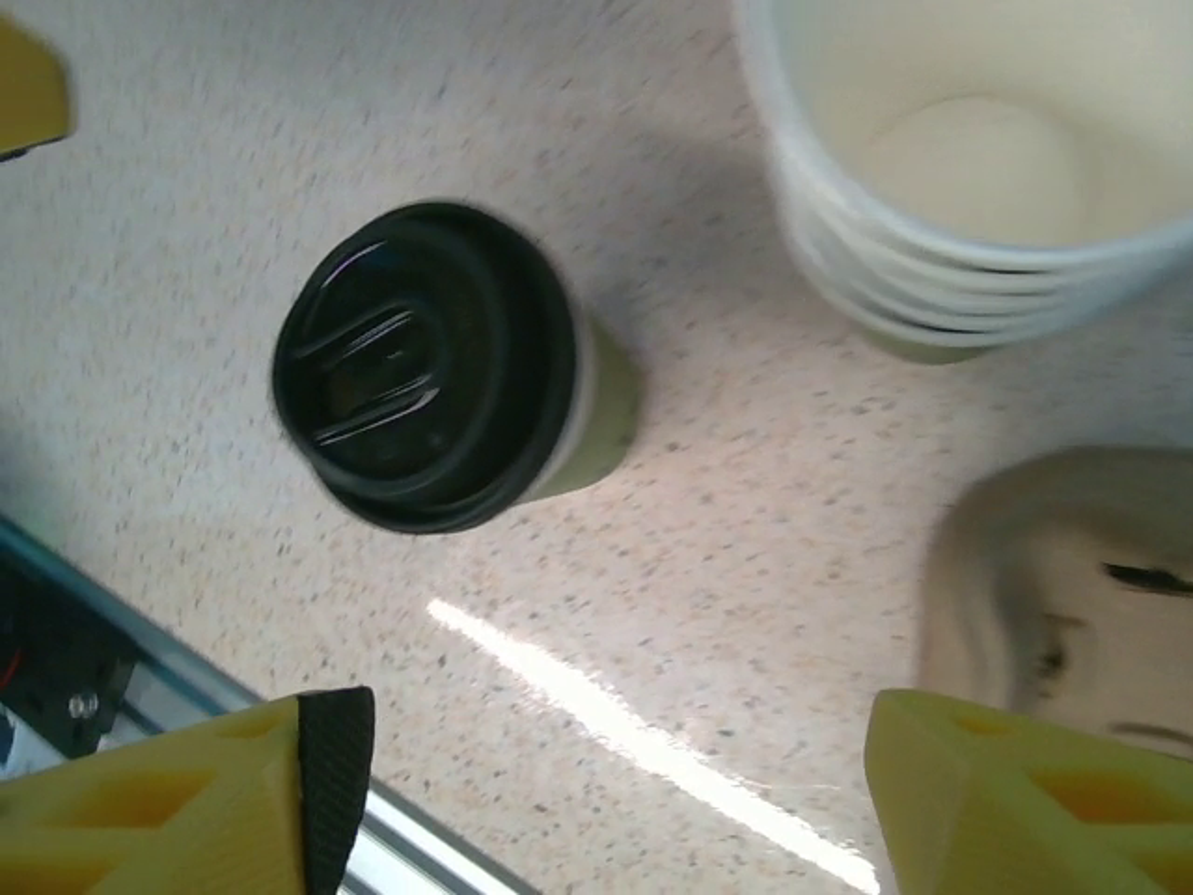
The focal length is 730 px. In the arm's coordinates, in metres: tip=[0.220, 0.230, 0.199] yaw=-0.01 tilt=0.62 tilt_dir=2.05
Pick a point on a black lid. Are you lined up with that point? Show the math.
Black lid: at (424, 358)
Spot straight below the gripper: (772, 586)
Error right in the image ≈ -0.069 m
Error up in the image ≈ 0.066 m
Image right, in the arm's axes = (cos(yaw), sin(yaw)) = (cos(-0.01), sin(-0.01)) = (1.000, -0.010)
Image up, in the arm's axes = (-sin(yaw), cos(yaw)) = (0.010, 1.000)
Move = error right × image right + error up × image up = -0.069 × (1.000, -0.010) + 0.066 × (0.010, 1.000) = (-0.068, 0.067) m
Target = tip + move = (0.220, 0.230) + (-0.068, 0.067) = (0.152, 0.297) m
Distance to move = √((-0.068)² + 0.067²) = 0.095 m
Lined up (within 0.02 m)? 0.095 ≥ 0.02, so no
